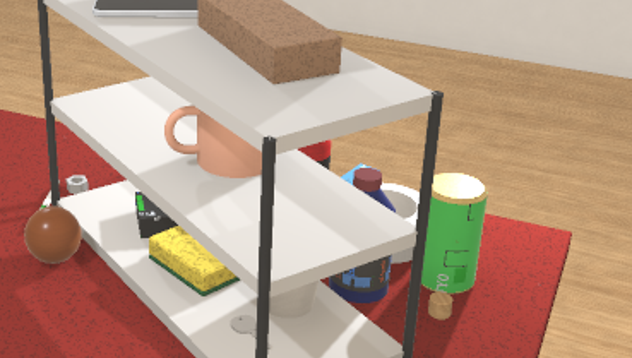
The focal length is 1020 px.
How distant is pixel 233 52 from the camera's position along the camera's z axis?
983mm

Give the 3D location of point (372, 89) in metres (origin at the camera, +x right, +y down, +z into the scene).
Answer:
(0.049, -0.079, 0.922)

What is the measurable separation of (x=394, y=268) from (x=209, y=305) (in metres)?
0.238

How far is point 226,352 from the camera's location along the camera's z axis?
3.374 ft

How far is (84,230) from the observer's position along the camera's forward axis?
121.4cm

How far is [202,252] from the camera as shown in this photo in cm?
113.3

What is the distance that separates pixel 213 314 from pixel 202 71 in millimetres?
281

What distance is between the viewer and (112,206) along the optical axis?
4.158ft

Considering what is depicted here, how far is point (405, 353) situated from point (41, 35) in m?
0.543

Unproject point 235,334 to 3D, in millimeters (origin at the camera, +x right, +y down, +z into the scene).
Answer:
(-83, 160, 1054)

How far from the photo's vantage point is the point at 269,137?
82.6cm

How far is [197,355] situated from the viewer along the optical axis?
1.036 metres

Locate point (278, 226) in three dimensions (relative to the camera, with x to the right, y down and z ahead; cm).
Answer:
(-3.6, 4.5, 97.7)

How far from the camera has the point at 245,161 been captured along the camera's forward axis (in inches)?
41.36

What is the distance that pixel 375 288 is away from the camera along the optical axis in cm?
114.3
